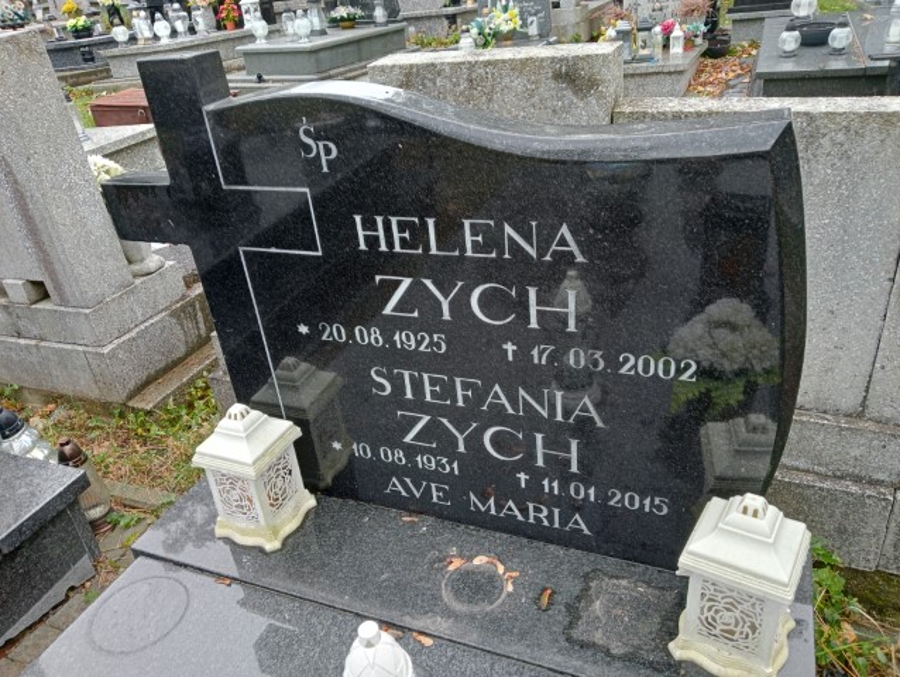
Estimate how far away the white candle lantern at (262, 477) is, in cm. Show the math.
Edge pixels: (246, 405), (246, 546)
True size: about 20.9 cm
Size in the image = 546 - 405 = 141 px
Focal length: about 730 px
Depth = focal length * true size / size in the image = 730 * 20.9 / 141 = 108.2 cm
